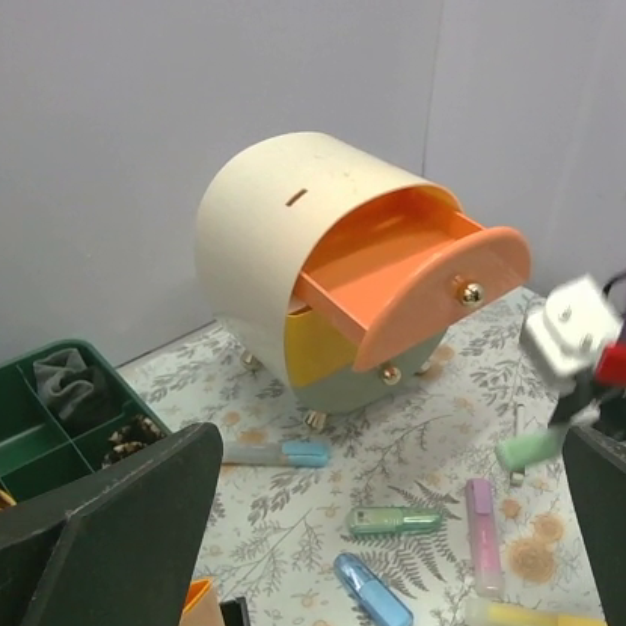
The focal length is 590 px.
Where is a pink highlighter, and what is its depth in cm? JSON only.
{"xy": [487, 566], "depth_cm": 51.6}
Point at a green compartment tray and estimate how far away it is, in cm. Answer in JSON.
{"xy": [21, 421], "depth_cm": 58.3}
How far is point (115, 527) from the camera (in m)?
0.096
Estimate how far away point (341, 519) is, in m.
0.551
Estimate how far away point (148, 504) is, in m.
0.109
